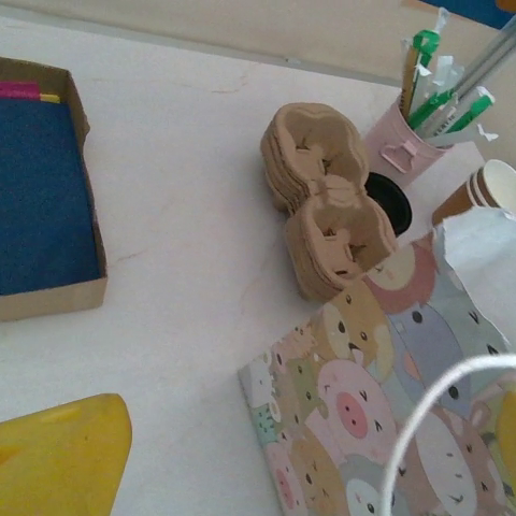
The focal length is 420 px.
The separation between the fingertips and the blue cloth near (x=27, y=220) measures 340 mm.
